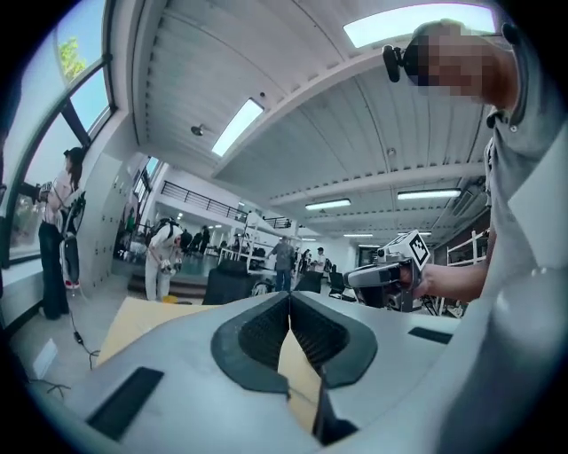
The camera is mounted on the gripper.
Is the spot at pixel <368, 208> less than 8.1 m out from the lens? yes
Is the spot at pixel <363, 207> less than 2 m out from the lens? no
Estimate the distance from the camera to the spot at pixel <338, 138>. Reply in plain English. The camera is 1.79 m from the spot at pixel <338, 138>.
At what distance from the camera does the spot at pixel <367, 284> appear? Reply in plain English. Roughly 0.20 m.
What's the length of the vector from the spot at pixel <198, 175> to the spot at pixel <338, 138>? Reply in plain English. That's roughly 3.21 m.
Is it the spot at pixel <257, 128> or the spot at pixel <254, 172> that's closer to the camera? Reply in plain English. The spot at pixel <257, 128> is nearer.
